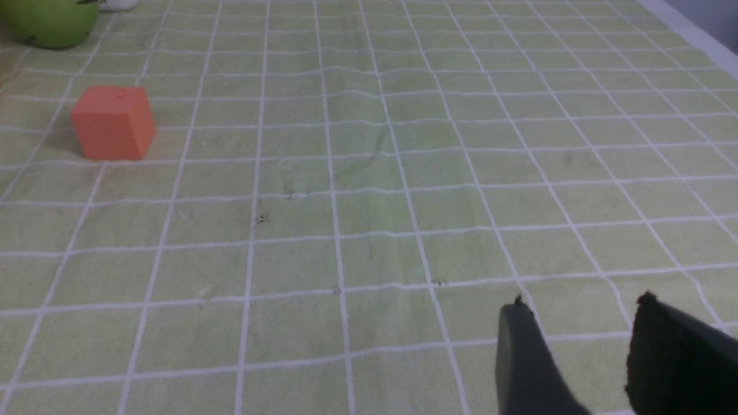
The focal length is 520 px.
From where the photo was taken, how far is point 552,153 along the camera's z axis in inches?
14.66

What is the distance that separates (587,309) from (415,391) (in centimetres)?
10.1

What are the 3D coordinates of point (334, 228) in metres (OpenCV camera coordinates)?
(-0.027, 0.007, 0.309)

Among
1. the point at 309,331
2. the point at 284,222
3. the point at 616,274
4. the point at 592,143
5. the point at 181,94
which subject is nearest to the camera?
the point at 309,331

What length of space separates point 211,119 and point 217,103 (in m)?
0.02

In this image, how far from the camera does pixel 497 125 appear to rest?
39.7 cm

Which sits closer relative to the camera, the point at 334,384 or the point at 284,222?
the point at 334,384

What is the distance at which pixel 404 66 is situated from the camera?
1.533 feet

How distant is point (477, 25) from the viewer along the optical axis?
53.7 cm

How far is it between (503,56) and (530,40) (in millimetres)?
48

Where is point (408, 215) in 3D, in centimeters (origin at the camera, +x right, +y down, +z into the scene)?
(1.7, -0.1, 31.7)

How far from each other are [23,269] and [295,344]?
0.514ft

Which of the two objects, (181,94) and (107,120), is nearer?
(107,120)

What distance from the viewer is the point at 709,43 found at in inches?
20.41

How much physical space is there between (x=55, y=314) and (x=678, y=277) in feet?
1.06

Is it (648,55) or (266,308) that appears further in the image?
(648,55)

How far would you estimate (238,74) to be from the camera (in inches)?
17.80

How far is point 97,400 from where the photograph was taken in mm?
226

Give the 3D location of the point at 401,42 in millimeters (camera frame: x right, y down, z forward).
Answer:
(21, -168, 503)

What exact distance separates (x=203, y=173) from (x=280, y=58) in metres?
0.17

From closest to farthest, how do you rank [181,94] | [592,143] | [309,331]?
1. [309,331]
2. [592,143]
3. [181,94]

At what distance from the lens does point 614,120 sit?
1.339 ft

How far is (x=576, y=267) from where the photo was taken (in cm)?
28.9
